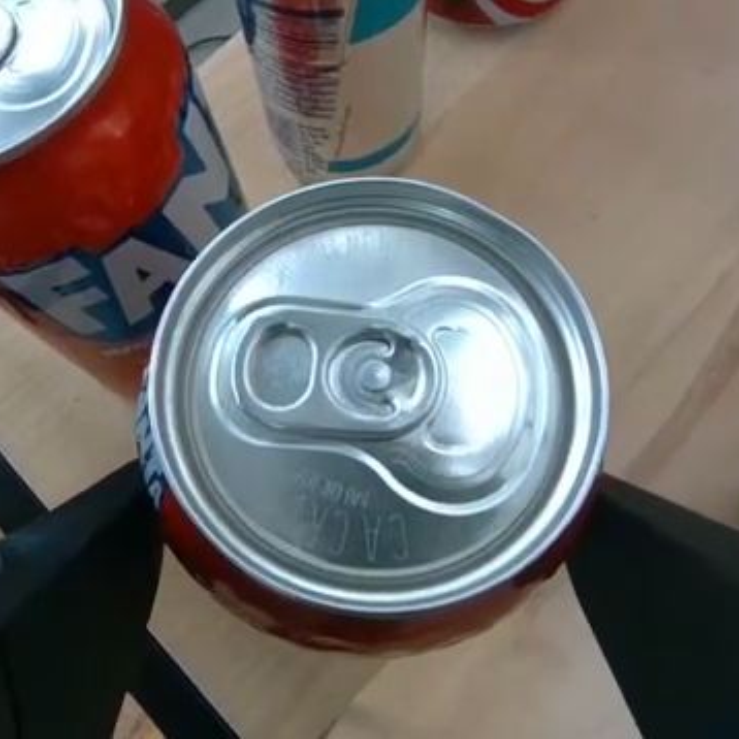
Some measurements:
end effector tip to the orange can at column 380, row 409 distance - 29 millimetres
